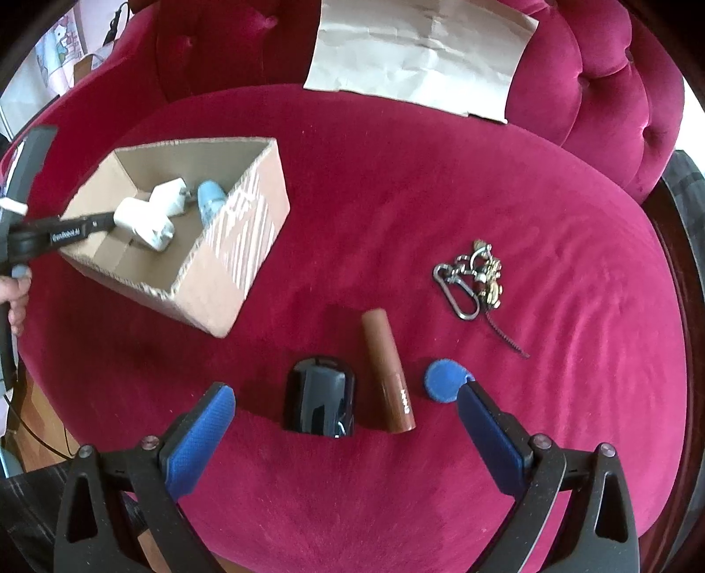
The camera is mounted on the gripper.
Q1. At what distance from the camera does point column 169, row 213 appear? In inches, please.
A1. I'd estimate 7.6 in.

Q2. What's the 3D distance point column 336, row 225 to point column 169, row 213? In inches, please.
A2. My estimate is 6.0 in.

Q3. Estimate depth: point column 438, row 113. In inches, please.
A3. Roughly 11.0 in from the viewpoint.

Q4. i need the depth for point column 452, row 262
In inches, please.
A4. Depth: 7.4 in.

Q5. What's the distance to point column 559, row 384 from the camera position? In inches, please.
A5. I'd say 5.9 in.

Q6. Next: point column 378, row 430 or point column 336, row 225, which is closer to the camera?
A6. Point column 378, row 430 is the nearer one.

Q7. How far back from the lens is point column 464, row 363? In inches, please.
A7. 6.2 in or so.

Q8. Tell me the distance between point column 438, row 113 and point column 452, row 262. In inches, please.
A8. It's about 9.6 in.

